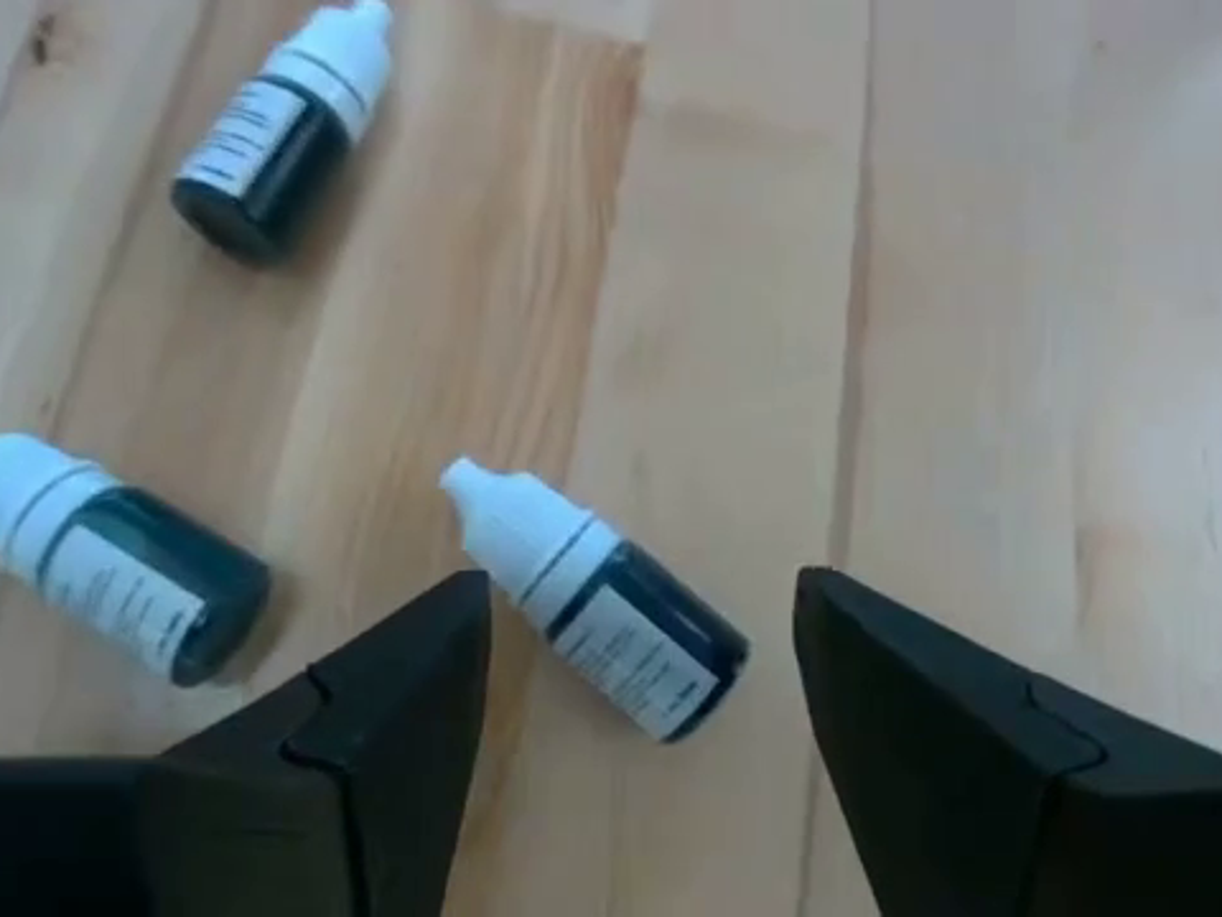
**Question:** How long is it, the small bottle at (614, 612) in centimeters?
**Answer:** 5.1cm

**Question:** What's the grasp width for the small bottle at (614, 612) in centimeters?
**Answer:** 1.6cm

